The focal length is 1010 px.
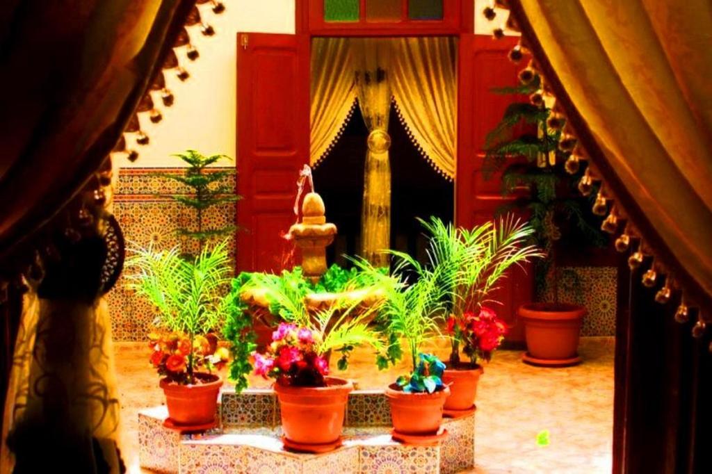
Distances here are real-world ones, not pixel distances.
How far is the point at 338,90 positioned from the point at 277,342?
4598 millimetres

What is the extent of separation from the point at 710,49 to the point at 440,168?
227 inches

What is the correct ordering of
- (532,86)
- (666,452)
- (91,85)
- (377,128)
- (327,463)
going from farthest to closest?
(377,128) → (532,86) → (327,463) → (666,452) → (91,85)

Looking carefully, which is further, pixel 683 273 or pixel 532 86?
pixel 532 86

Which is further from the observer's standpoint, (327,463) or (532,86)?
(532,86)

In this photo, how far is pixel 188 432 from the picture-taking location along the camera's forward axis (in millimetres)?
4148

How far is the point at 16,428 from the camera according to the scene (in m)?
2.16

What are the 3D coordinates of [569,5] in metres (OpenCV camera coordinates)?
(0.46, -0.49, 2.15)

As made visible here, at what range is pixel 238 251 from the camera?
686 cm

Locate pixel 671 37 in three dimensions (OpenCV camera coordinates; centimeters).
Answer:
(67, -43, 216)

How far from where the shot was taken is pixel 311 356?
12.6ft

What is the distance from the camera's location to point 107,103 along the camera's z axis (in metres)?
1.96

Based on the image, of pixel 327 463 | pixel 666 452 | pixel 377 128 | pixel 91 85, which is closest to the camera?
pixel 91 85

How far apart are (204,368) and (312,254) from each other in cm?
75

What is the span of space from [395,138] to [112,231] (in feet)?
23.7

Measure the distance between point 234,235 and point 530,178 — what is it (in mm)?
2029

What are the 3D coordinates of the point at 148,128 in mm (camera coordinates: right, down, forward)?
(-1353, -709, 6590)

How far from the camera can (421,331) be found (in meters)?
4.05

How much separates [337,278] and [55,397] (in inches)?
100

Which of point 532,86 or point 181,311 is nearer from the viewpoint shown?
point 181,311

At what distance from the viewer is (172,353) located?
4.10 metres

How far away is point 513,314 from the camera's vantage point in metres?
6.94

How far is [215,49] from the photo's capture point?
6.90 m
